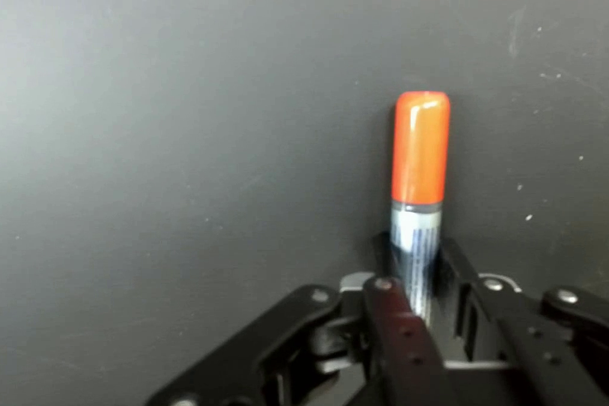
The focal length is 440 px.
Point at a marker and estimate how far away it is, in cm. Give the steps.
Location: (423, 107)
Opposite edges: (392, 204), (441, 207)
Size in the image = sqrt((441 - 392)^2 + (207 - 204)^2) = 49 px
Real size ≈ 1.7 cm
Distance = focal length * real size / size in the image = 440 * 1.7 / 49 = 15.3 cm
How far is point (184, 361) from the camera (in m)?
0.191
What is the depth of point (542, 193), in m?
0.169
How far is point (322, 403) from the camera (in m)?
0.199
